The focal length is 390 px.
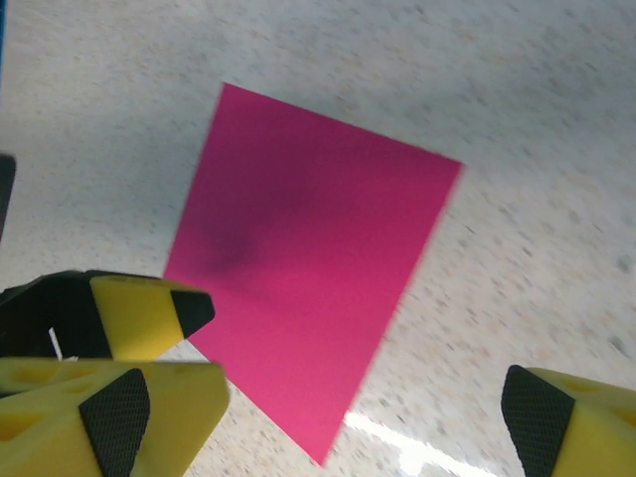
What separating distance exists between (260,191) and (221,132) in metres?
0.06

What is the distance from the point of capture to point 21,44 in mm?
499

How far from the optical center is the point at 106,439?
76 mm

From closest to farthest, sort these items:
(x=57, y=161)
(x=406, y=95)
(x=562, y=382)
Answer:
1. (x=562, y=382)
2. (x=406, y=95)
3. (x=57, y=161)

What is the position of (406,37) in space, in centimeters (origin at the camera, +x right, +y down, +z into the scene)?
(4.7, -11.0, 20.7)

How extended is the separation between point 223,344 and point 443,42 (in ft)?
0.77

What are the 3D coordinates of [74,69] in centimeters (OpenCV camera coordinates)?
(-26.6, -18.8, 41.7)

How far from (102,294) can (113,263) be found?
184 mm

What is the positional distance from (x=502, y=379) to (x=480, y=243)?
0.06 meters

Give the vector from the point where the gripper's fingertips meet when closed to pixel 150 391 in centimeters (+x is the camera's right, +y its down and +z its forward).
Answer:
(-4.6, 0.5, 0.9)

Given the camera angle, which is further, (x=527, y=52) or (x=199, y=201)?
(x=199, y=201)

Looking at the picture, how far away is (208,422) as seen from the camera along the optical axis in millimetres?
118

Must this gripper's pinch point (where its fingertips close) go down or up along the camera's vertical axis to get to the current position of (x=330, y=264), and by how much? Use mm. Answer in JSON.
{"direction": "up", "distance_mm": 21}

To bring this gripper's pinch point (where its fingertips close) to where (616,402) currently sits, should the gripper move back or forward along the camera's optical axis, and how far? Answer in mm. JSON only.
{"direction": "back", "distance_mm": 24}

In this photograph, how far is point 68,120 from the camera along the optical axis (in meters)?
0.42

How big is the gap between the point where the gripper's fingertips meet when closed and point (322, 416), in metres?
0.15

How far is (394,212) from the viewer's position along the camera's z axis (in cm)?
20.9

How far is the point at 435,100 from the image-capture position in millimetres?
197

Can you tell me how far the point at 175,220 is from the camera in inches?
12.28

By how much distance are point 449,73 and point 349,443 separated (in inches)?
8.13

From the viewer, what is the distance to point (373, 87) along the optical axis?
21.7 centimetres

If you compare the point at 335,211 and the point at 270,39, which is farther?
the point at 270,39

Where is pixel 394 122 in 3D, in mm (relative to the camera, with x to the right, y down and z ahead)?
(40, -65, 210)

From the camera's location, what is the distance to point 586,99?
0.16 metres

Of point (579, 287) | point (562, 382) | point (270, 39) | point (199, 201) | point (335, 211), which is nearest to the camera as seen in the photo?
point (562, 382)

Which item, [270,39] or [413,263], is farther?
[270,39]

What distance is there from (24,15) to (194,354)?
0.51 m
